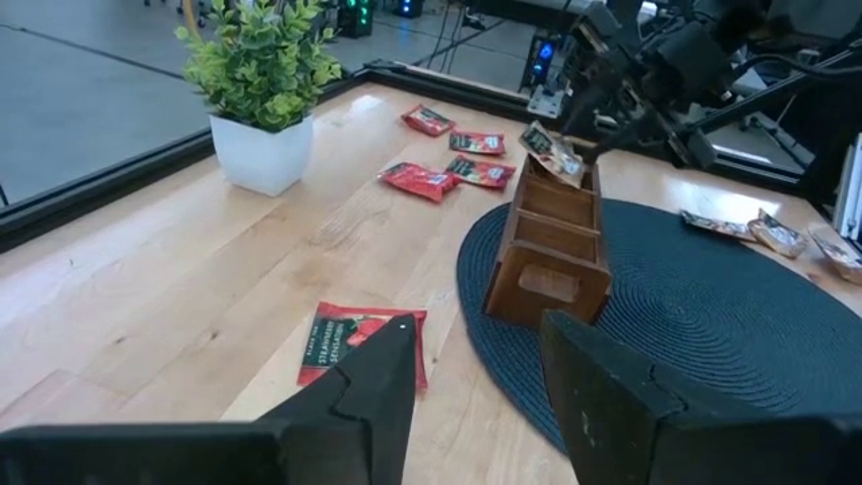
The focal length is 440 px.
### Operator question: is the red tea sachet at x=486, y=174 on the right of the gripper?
yes

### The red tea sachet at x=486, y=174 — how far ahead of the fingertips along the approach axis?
about 16.6 inches

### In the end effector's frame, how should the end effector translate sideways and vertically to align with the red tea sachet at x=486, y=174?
right: 2.0 inches, down: 1.6 inches

